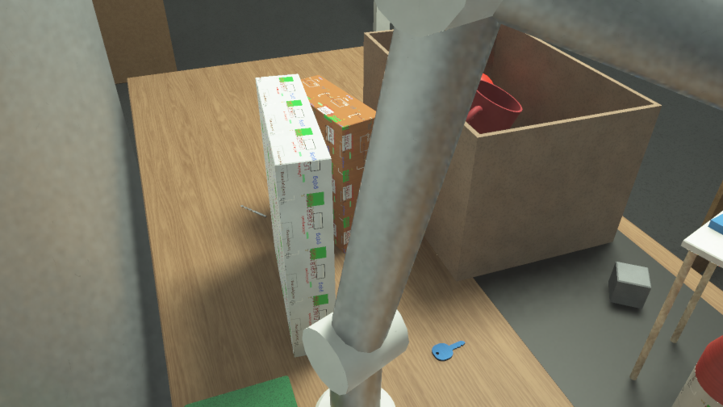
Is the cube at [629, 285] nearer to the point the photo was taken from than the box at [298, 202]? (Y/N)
N
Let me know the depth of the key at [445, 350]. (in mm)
around 630 millimeters
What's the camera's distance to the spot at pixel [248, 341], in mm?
around 642 millimeters
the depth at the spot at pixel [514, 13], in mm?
around 225 millimeters
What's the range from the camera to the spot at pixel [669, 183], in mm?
around 2077 millimeters
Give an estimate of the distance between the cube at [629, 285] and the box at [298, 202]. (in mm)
around 443 millimeters
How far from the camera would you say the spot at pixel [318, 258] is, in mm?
around 545 millimeters
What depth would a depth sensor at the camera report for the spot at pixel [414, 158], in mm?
around 286 millimeters
